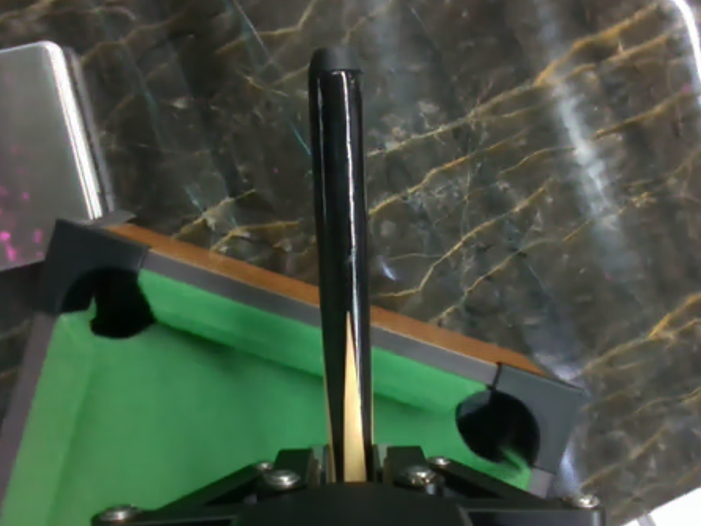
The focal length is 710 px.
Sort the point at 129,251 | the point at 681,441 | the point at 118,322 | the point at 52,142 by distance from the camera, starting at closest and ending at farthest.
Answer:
the point at 129,251 < the point at 118,322 < the point at 52,142 < the point at 681,441

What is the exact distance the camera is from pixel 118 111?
1.195 ft

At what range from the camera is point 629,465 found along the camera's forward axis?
37.9 centimetres

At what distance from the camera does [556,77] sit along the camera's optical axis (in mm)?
364

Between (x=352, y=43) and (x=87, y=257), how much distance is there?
167 millimetres

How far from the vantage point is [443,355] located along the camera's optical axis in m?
0.302

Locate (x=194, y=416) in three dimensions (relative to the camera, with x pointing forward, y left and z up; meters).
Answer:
(0.317, 0.069, -0.068)

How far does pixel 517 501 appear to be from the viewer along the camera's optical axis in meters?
0.125

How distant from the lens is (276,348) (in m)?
0.300

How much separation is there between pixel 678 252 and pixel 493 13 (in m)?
0.156

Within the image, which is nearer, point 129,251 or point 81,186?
point 129,251

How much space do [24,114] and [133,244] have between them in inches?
4.38

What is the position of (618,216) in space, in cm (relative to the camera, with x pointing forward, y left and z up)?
(36.9, -13.9, 2.4)

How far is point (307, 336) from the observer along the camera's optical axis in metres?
0.300

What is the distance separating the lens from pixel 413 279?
37.1 cm

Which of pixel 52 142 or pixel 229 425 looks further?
pixel 52 142

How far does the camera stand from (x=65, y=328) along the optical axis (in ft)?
0.984

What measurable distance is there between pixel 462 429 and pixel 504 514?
0.210 m

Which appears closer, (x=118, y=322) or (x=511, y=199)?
(x=118, y=322)

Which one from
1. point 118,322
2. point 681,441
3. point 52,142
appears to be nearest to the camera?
point 118,322

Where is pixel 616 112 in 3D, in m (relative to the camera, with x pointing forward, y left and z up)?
(0.365, -0.137, 0.077)

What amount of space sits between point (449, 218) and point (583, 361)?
0.104 meters

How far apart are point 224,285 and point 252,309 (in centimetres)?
1.5
